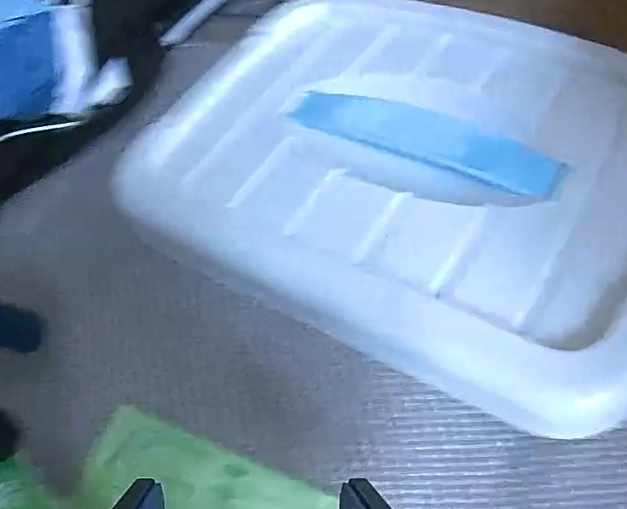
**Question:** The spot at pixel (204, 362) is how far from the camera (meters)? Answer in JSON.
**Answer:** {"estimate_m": 0.246}

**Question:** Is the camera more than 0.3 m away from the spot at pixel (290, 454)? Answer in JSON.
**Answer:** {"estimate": false}

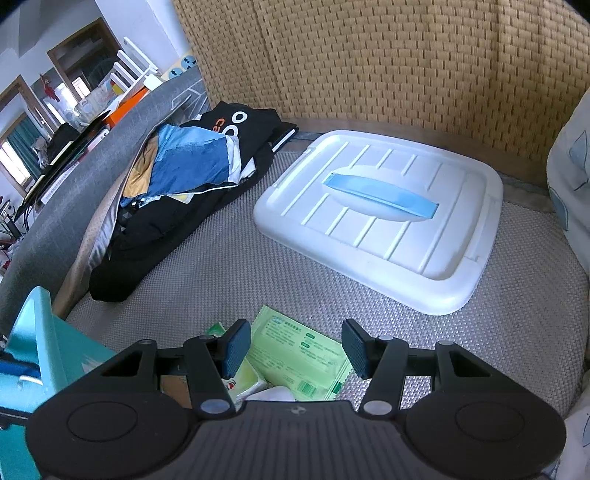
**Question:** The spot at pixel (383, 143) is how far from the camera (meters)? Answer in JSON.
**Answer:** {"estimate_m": 0.320}

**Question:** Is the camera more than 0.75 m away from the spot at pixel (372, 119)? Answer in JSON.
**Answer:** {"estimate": false}

